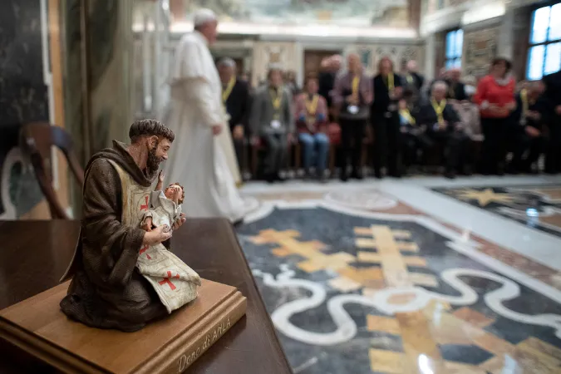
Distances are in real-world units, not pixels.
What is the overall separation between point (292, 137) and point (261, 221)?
287 cm

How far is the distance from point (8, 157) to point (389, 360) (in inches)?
79.4

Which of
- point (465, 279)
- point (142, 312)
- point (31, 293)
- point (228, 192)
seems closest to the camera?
point (142, 312)

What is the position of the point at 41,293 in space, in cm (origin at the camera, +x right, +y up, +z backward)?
(-49, -22, -93)

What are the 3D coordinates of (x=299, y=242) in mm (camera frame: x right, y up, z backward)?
(152, -438, -3613)

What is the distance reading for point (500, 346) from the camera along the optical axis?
6.83ft

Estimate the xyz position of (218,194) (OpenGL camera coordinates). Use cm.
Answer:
(-51, -6, -378)

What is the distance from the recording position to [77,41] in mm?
2865

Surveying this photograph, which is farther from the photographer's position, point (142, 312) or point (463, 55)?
point (463, 55)

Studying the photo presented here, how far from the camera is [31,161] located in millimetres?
2125

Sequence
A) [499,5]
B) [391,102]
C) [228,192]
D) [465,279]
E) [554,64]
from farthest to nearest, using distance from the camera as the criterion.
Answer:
[499,5]
[391,102]
[554,64]
[228,192]
[465,279]

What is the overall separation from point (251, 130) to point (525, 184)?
395 centimetres

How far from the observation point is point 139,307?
78 cm

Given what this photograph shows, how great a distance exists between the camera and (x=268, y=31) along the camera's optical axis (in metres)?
12.7

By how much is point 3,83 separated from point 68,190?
124 centimetres

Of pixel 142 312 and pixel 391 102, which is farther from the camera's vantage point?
pixel 391 102

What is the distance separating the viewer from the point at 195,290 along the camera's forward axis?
0.89 metres

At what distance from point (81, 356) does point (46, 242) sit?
88 centimetres

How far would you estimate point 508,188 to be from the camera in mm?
6145

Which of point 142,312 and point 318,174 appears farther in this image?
point 318,174

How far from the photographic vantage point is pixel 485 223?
4301 mm

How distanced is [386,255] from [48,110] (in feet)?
7.97

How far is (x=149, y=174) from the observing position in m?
0.81
